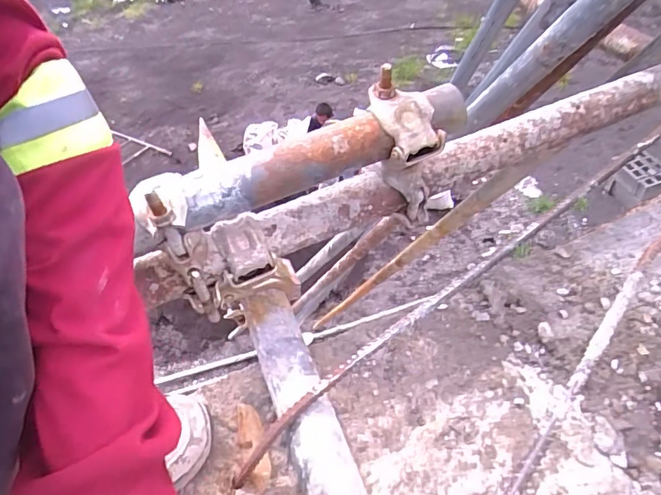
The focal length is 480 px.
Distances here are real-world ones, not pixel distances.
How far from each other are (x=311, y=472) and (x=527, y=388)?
0.220m

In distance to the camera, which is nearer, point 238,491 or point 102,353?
point 102,353

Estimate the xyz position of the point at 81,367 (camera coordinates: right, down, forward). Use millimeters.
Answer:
(-118, 57, 227)

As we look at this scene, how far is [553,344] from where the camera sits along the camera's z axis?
0.466m

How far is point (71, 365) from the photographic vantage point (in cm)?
22.7

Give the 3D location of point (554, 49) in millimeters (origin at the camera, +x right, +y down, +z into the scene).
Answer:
(303, -268, 646)

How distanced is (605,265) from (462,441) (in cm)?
27.5

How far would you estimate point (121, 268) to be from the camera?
0.257 metres

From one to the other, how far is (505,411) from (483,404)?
2.0 cm

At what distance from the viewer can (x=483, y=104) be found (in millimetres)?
777

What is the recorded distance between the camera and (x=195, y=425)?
16.10 inches

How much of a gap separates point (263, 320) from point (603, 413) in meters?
0.321

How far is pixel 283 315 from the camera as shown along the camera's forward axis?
0.470 metres

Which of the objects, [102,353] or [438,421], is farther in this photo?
[438,421]

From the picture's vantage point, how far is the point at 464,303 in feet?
1.723

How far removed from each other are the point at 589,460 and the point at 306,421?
24.1 cm

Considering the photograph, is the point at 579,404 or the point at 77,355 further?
the point at 579,404

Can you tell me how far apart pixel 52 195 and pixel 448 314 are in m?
0.394

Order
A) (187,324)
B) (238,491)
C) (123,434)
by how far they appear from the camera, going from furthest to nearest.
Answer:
(187,324) → (238,491) → (123,434)

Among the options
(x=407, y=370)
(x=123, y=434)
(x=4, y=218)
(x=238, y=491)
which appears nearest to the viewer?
(x=4, y=218)

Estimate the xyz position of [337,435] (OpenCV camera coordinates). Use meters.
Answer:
(0.005, 0.155, 0.394)

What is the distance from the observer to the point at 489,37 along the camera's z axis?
112.9 cm

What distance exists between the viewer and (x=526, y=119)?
1.739ft
